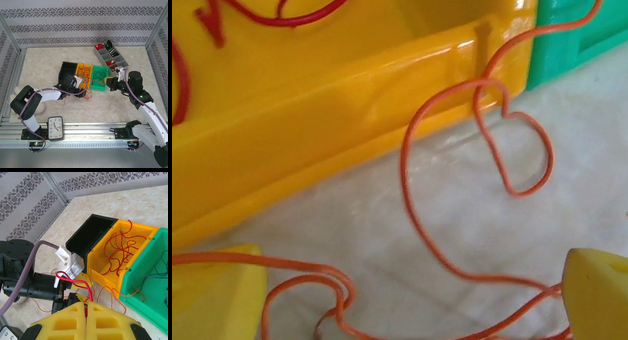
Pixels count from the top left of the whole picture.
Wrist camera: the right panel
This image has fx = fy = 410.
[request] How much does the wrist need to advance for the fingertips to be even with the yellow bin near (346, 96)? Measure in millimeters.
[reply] Roughly 14 mm ahead of the tips.
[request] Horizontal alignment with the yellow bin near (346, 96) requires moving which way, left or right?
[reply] My answer: left.
